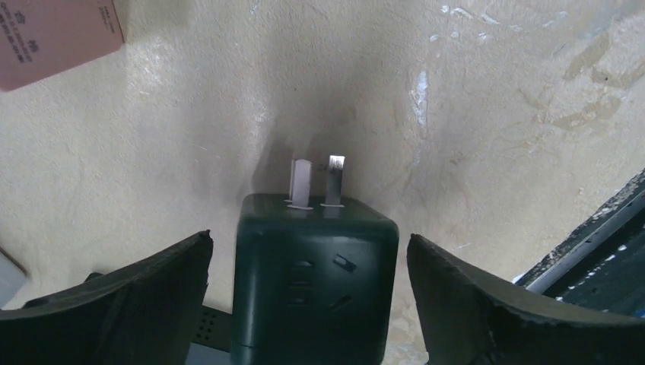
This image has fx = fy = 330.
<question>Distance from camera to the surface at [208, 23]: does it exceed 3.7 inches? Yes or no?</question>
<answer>Yes</answer>
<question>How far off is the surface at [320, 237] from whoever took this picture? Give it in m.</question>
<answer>About 0.12 meters</answer>
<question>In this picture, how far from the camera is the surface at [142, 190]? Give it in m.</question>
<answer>About 0.16 meters</answer>
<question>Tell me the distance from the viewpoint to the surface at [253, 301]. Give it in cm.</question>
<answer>About 12 centimeters</answer>
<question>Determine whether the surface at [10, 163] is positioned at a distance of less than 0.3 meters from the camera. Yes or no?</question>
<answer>Yes</answer>
